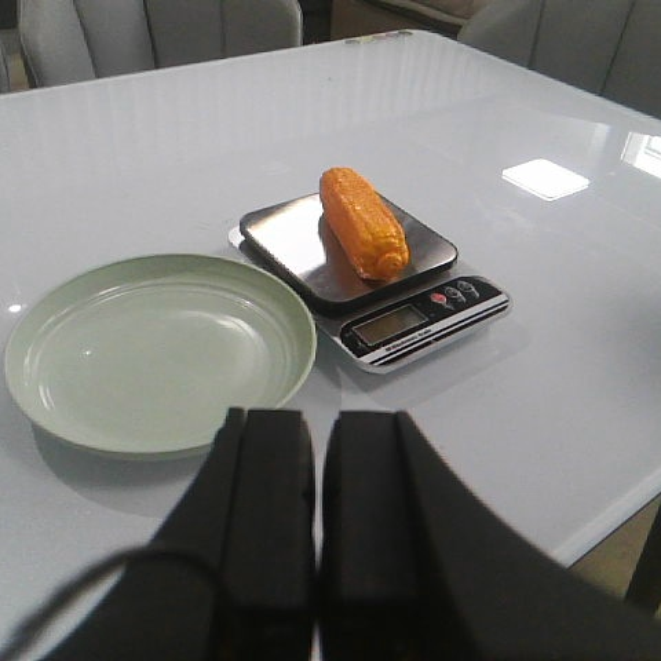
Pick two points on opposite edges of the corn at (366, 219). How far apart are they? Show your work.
Physical size ≈ 4.4 cm
Edges: (336, 237), (387, 208)
Apparent size = √((387 − 336)² + (237 − 208)²) = 59 px
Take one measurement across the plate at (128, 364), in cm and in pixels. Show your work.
Physical size ≈ 19.2 cm
Edges: (6, 356), (314, 356)
Apparent size = 314 − 6 = 308 px
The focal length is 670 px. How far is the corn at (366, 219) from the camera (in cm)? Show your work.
Distance from the camera = focal length × physical size / apparent size = 670 × 4.4 / 59 = 50.0 cm
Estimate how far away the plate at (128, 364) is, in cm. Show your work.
Distance from the camera = focal length × physical size / apparent size = 670 × 19.2 / 308 = 41.8 cm
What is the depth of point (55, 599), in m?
0.333
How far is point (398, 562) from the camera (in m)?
0.081
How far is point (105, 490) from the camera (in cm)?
38.2
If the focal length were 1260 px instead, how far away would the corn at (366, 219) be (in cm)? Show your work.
Distance from the camera = focal length × physical size / apparent size = 1260 × 4.4 / 59 = 94.0 cm
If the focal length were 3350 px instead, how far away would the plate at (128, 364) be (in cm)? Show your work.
Distance from the camera = focal length × physical size / apparent size = 3350 × 19.2 / 308 = 208.8 cm
